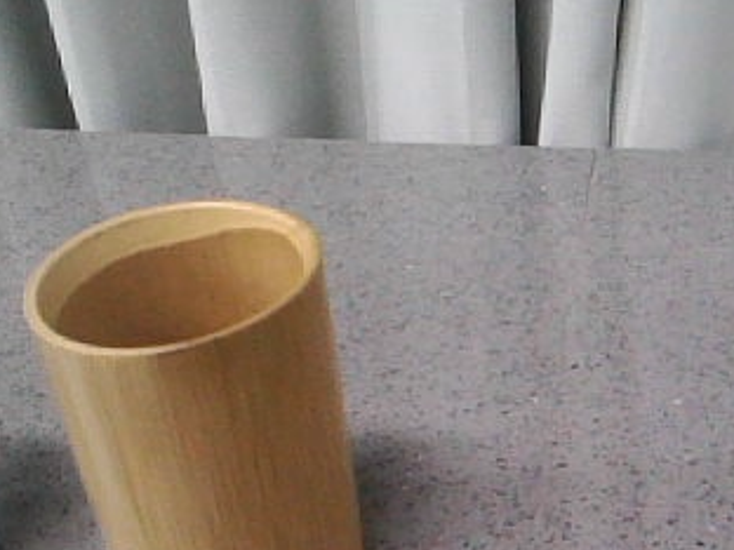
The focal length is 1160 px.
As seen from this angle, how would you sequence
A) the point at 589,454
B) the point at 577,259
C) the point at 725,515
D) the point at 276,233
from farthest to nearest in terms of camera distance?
the point at 577,259 > the point at 589,454 > the point at 725,515 > the point at 276,233

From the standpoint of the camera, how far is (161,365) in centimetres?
30.4

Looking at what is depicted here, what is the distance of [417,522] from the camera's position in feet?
1.377

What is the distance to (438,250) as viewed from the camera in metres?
0.582

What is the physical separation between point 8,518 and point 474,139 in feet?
1.135

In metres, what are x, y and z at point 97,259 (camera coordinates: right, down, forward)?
(-0.079, -0.004, 0.360)

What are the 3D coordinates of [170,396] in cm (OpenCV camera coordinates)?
(-5.1, 3.2, 30.9)

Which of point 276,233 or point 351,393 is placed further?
point 351,393

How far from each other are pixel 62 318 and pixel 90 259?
0.97 inches

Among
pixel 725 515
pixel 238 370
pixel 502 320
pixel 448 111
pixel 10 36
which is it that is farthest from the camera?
pixel 10 36

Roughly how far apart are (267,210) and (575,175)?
31.0 cm

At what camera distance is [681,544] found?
39.6 cm

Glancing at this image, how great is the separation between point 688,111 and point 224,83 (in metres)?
0.269

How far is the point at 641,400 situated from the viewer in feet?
1.526

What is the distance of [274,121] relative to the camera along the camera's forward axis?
71.3 cm

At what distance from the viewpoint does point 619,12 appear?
2.064ft

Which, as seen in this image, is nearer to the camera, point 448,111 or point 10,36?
point 448,111

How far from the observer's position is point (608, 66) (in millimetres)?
642

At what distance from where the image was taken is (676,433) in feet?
1.463

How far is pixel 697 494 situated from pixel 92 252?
8.97 inches

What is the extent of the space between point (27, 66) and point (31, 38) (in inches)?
0.68

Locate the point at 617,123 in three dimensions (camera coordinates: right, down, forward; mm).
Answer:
(144, -88, 662)

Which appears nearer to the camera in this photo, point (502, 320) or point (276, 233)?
point (276, 233)
